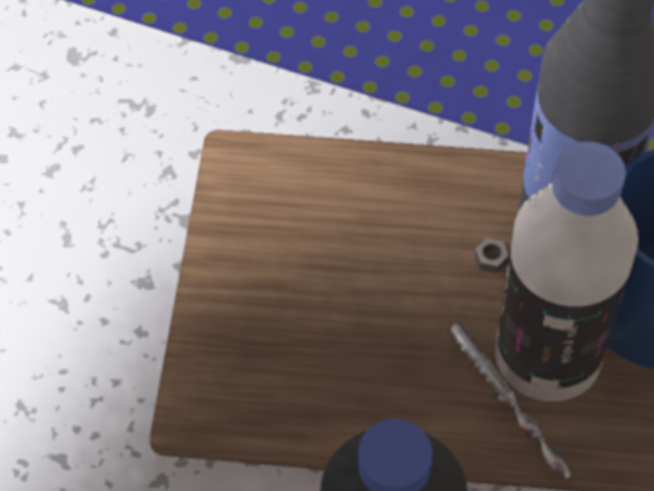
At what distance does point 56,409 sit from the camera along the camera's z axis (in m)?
0.77

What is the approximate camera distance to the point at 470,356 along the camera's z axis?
2.521 feet

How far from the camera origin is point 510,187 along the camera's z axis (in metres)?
0.83

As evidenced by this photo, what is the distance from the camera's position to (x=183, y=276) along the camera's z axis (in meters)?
0.81

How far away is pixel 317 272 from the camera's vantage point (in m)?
0.81

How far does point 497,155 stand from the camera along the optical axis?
2.768 feet

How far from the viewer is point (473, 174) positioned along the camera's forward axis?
83.7 cm

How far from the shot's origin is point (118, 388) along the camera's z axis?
776 millimetres

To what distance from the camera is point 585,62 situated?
67.3 centimetres
